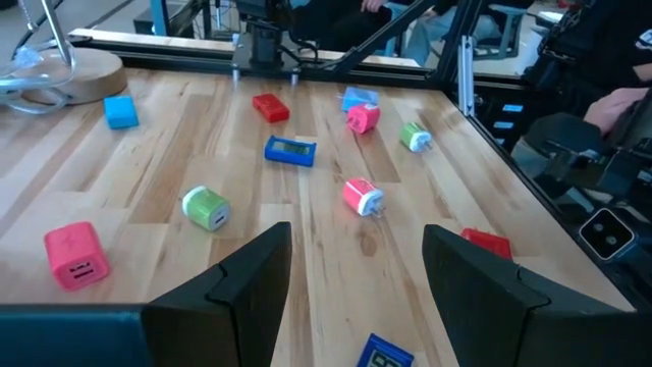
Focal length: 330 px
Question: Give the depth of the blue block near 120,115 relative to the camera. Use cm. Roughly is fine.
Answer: 43cm.

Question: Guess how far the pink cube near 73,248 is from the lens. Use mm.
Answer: 251mm.

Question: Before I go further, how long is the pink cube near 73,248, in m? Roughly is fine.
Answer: 0.05m.

